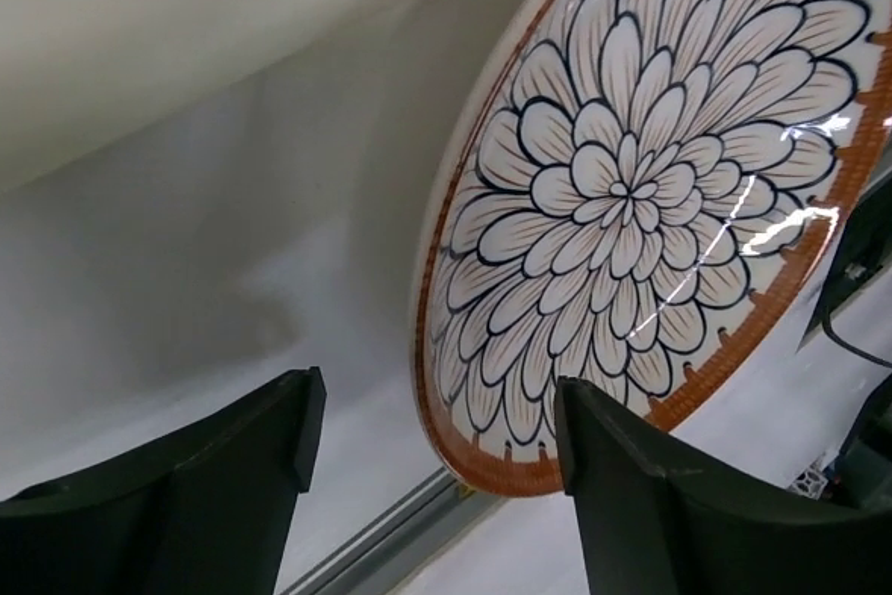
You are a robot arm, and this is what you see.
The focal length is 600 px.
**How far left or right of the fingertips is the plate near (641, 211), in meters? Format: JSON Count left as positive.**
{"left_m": -0.069}

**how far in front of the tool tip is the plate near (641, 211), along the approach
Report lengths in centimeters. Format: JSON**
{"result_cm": 8.0}

